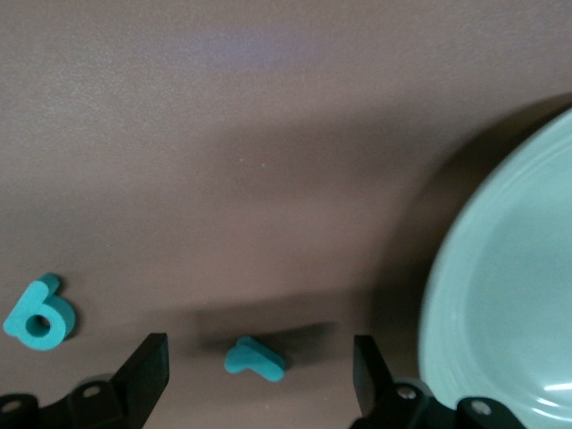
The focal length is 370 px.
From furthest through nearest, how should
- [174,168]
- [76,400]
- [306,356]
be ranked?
1. [306,356]
2. [174,168]
3. [76,400]

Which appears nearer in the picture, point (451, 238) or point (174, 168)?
point (451, 238)

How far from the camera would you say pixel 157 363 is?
0.141m

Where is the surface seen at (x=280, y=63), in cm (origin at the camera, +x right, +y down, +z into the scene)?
(-0.2, -5.8, 14.1)

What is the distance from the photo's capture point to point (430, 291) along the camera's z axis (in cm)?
13.4

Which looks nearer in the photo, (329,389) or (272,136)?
(272,136)

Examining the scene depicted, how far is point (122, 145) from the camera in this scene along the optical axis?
0.488ft

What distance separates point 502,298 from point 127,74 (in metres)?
0.183

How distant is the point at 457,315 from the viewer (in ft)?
0.509

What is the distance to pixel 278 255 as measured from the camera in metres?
0.160

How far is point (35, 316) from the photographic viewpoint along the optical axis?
163mm

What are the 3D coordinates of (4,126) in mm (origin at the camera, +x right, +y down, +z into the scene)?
(-115, -36, 147)

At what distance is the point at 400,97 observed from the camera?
0.143 m

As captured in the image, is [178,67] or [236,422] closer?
[178,67]

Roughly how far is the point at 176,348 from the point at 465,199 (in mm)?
146

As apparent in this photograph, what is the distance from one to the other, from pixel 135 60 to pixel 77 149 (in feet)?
0.143

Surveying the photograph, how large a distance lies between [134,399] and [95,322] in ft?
0.211

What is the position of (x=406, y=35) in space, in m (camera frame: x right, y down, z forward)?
(0.046, -0.068, 0.138)

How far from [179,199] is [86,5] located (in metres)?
0.080

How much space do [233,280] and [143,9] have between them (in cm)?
11.4

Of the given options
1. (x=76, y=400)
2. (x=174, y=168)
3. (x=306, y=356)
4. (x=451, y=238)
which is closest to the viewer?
(x=76, y=400)

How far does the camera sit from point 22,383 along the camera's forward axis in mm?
178

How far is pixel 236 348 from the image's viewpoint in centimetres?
16.6
